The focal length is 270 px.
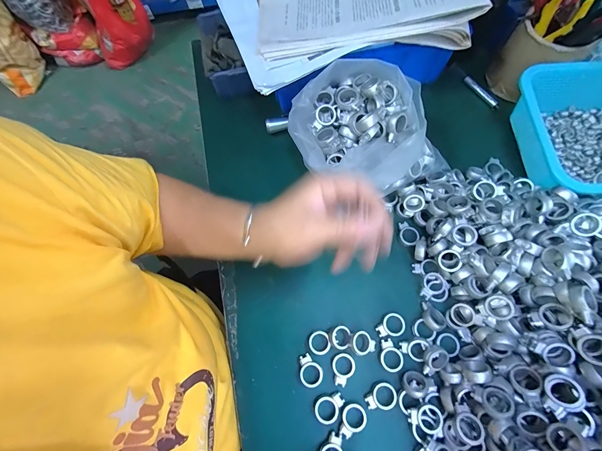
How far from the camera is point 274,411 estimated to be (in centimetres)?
30.3

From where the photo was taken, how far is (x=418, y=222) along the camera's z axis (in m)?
0.36

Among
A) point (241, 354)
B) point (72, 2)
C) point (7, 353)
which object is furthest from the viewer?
point (72, 2)

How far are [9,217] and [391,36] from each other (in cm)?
39.9

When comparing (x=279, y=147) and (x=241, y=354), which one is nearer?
(x=241, y=354)

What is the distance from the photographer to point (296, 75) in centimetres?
34.0

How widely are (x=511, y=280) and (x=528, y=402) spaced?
11.4 cm

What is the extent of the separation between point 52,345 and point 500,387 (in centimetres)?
36.2

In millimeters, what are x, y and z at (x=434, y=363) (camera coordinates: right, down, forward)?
(151, 156, 304)

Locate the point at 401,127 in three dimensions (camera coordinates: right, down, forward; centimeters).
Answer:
(11.9, -11.6, 31.7)

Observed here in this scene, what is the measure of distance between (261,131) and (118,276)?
32.5 centimetres

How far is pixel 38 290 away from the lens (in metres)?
0.13

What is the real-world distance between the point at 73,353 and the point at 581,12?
556 mm

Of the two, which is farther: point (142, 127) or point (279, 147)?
point (142, 127)

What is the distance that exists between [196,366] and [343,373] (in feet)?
0.54

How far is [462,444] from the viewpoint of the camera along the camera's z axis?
273mm

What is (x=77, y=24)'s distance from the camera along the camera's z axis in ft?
5.24

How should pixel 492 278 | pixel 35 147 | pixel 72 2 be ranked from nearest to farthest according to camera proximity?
pixel 35 147 < pixel 492 278 < pixel 72 2

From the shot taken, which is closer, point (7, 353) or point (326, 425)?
point (7, 353)

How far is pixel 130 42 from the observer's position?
62.92 inches

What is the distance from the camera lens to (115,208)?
18.8cm

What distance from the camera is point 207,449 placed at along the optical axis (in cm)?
22.6

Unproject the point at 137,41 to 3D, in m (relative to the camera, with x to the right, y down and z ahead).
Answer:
(-0.974, -1.096, 1.599)
